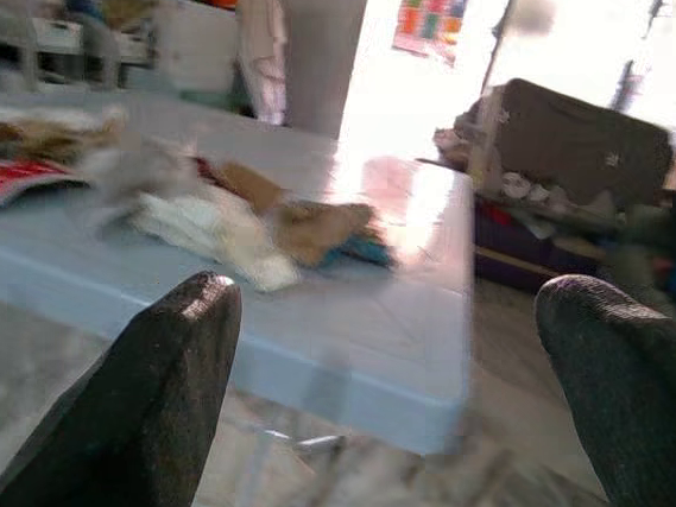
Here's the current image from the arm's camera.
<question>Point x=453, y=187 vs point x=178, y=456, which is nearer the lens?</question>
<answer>point x=178, y=456</answer>
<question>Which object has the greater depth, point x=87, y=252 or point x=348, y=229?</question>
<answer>point x=348, y=229</answer>
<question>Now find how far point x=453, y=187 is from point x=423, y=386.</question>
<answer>59.1 centimetres</answer>
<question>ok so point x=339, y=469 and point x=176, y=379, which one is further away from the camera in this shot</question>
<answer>point x=339, y=469</answer>
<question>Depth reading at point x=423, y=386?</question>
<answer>27.4 centimetres</answer>
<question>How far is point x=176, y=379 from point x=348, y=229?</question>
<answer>33.9 centimetres</answer>
